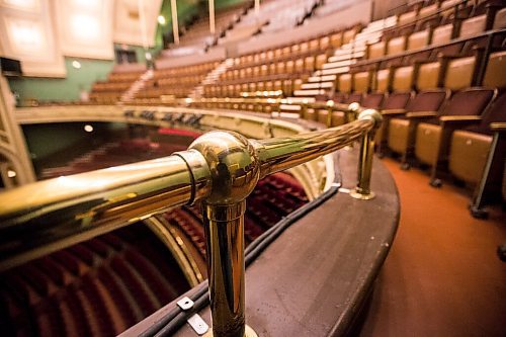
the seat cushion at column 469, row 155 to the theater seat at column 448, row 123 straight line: 1.2ft
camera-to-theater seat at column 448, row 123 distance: 7.8ft
